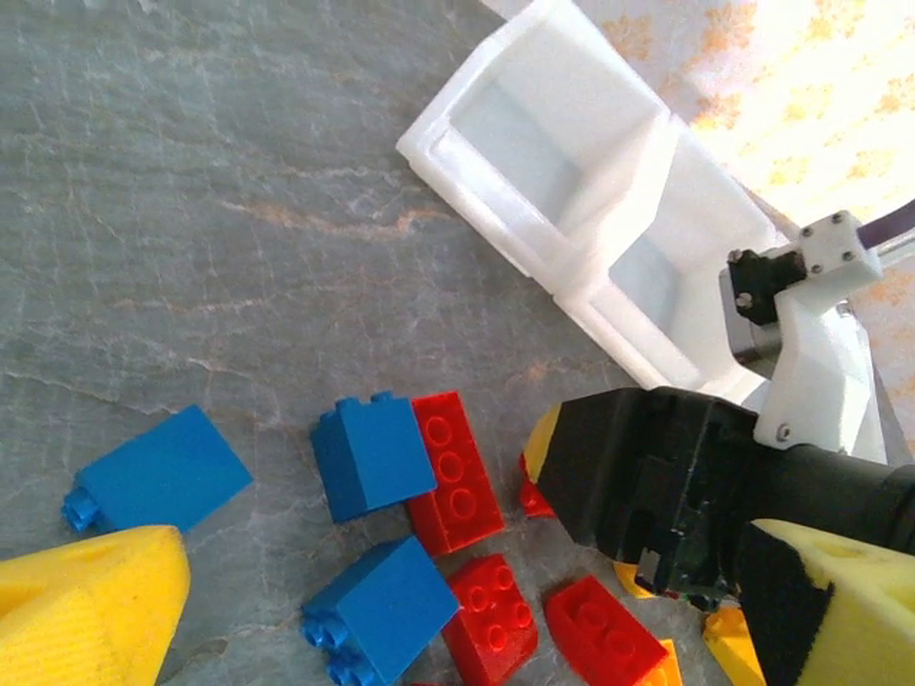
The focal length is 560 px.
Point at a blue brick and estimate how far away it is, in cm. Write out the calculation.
Position in the image: (379, 613)
Edges: (329, 659), (437, 569)
Span in pixels = sqrt((437 - 329)**2 + (659 - 569)**2) = 141 px
Real span ~ 4.8 cm
Distance = focal length * real span / span in pixels = 560 * 4.8 / 141 = 19.1 cm
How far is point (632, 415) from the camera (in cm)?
19.9
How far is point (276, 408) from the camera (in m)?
0.23
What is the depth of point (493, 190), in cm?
30.5
